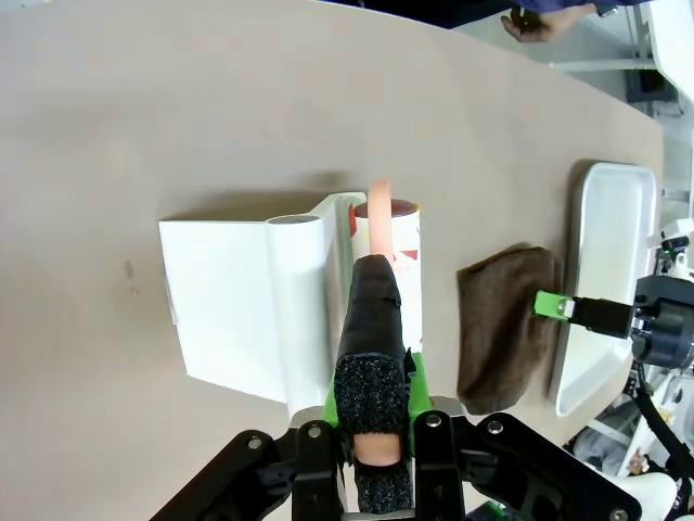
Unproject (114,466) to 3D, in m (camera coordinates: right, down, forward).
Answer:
(-0.176, 0.135, 0.227)

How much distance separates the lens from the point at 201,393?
0.252 meters

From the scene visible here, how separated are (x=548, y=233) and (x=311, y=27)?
13.32 inches

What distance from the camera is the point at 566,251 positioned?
45.1 cm

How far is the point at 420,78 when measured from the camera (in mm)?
281

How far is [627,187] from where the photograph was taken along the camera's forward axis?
518mm

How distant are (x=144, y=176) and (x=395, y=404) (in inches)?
7.45

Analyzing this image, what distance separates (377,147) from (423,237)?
8.5cm

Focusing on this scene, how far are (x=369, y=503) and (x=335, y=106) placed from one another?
23.8 cm

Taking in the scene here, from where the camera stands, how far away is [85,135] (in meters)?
0.176

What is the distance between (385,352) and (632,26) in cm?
149.6

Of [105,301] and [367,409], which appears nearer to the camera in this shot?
[367,409]

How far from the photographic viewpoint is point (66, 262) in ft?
0.616

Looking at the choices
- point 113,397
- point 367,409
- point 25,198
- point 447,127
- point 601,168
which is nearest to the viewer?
point 367,409

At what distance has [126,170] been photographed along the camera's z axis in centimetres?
19.5

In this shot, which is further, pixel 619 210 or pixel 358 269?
pixel 619 210

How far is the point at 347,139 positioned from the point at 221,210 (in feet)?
0.329

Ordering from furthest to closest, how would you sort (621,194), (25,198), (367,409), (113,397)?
(621,194) → (113,397) → (25,198) → (367,409)

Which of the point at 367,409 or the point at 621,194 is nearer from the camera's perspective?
the point at 367,409

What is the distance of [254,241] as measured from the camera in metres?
0.186

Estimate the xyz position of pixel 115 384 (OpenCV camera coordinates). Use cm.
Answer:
(-15.7, 6.8, 21.9)

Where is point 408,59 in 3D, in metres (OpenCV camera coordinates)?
(0.042, -0.173, 0.271)

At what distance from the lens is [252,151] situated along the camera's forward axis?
0.232m
